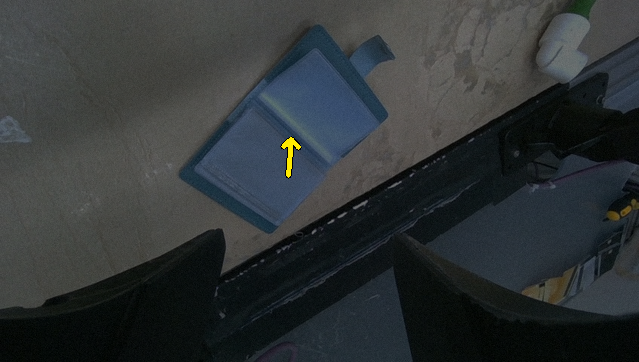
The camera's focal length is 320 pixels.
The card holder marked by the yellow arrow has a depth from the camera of eleven inches.
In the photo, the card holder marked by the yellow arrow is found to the left of the gripper.
